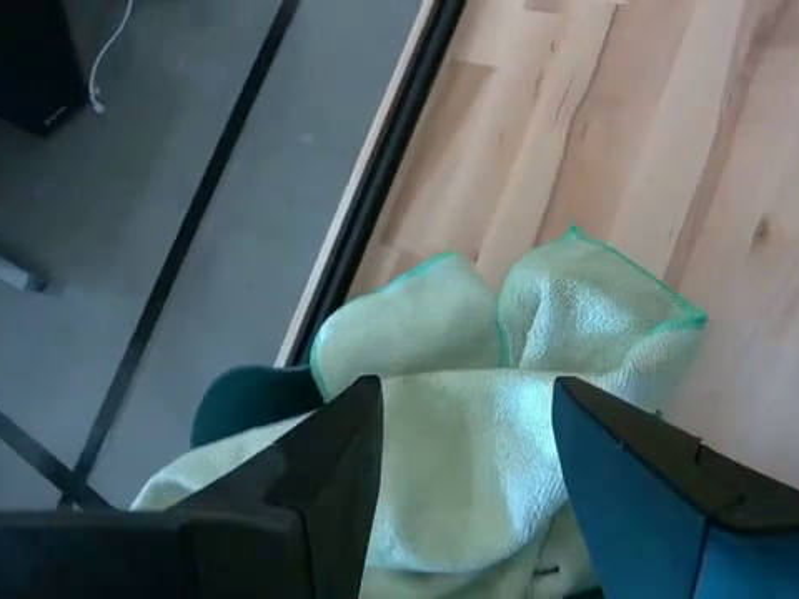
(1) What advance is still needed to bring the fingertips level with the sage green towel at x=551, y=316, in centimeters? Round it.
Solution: Something like 16cm.
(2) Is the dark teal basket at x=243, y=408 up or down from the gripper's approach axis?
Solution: The gripper should go down.
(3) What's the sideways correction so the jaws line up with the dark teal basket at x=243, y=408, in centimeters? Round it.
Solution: It comes to 13cm left.
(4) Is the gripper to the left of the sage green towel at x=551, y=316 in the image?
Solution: Yes.
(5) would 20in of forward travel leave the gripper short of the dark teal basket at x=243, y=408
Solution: No.
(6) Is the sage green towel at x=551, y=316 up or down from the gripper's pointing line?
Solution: Shift down.
